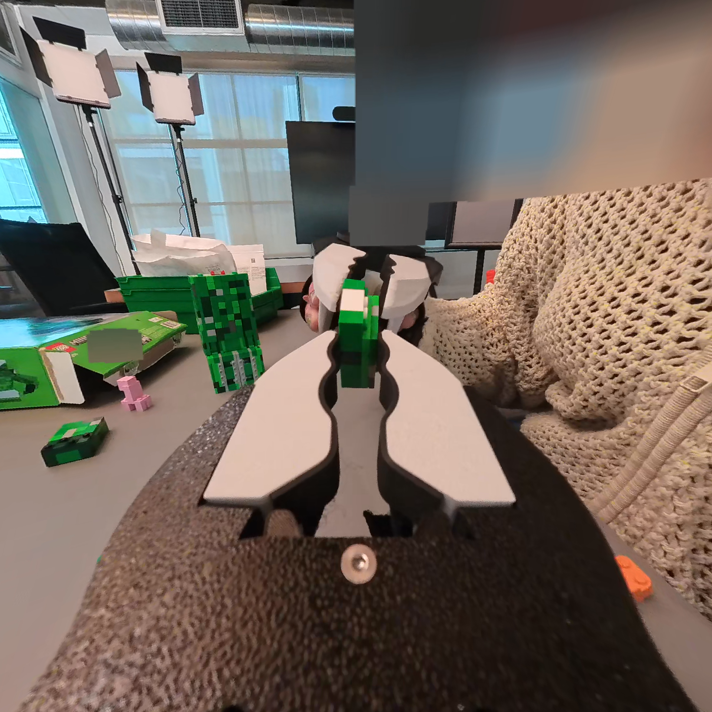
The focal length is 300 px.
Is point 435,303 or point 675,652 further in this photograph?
point 435,303

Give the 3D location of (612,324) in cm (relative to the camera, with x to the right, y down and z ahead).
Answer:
(16.0, -2.0, 18.7)

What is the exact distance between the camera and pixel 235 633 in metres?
0.042

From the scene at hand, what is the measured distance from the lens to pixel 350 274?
16.1 centimetres

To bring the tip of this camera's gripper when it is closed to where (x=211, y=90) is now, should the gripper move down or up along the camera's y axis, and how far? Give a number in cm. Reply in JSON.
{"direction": "up", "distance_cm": 306.7}

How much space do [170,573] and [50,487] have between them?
0.942ft

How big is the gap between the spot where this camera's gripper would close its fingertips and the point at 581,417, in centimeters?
19.1

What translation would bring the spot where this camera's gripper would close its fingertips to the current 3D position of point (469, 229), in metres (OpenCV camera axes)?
(0.426, -0.468, 0.981)

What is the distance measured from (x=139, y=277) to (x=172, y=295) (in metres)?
0.077

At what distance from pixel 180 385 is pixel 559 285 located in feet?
1.485

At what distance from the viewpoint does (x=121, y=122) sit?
345.3cm

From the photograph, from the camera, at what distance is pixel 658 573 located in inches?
6.16

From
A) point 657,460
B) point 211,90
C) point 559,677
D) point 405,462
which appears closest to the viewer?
point 559,677

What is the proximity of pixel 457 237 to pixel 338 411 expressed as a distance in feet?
3.409

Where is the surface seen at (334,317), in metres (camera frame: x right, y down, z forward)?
(-0.014, -0.024, 0.191)

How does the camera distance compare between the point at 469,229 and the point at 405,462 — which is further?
the point at 469,229

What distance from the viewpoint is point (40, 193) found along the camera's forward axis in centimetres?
317.7

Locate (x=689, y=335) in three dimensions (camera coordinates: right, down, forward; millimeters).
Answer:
(167, -10, 150)

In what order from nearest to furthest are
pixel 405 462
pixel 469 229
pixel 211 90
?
pixel 405 462 → pixel 469 229 → pixel 211 90

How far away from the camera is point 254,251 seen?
78.1cm

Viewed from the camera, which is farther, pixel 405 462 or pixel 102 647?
pixel 405 462

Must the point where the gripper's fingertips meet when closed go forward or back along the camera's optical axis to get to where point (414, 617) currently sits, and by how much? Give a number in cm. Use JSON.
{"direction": "back", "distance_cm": 10.0}

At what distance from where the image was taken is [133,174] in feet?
11.940

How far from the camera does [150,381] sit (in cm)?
43.0

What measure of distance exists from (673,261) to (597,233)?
0.210 ft

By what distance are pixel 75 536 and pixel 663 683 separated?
0.281m

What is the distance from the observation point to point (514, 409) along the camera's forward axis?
1.133 ft
